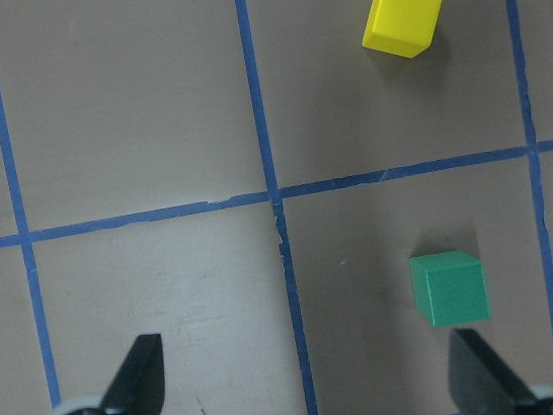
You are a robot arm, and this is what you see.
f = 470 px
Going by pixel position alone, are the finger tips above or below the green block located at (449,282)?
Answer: Below
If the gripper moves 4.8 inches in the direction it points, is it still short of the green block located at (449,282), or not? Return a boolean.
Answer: True
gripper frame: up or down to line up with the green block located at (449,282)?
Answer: Down
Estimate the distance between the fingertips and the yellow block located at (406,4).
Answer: 12.1 inches
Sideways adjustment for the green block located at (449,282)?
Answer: 5.3 inches to the right
